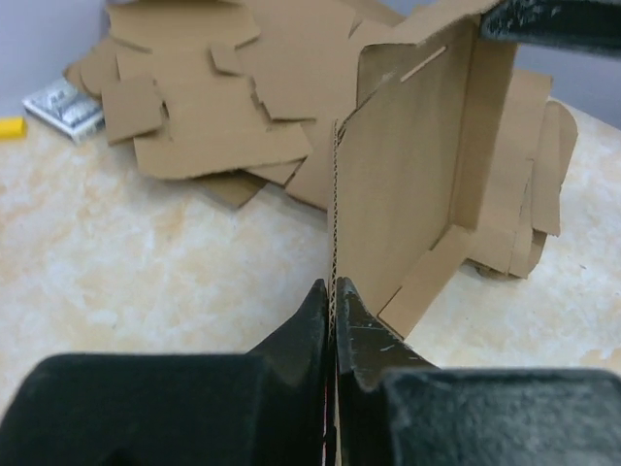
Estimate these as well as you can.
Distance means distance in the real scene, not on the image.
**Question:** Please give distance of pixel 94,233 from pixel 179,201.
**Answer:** Looks like 0.088m.

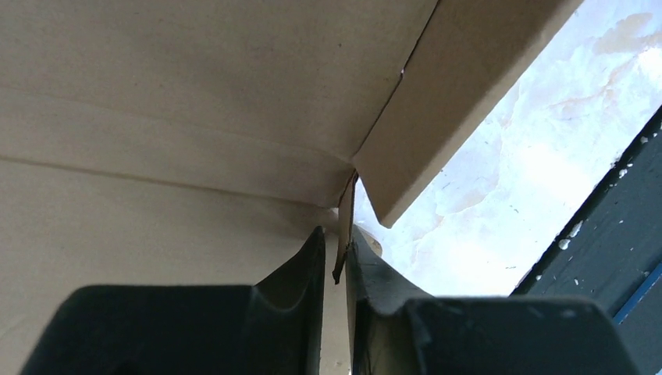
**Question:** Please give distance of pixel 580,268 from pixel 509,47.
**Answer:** Looks like 0.165m.

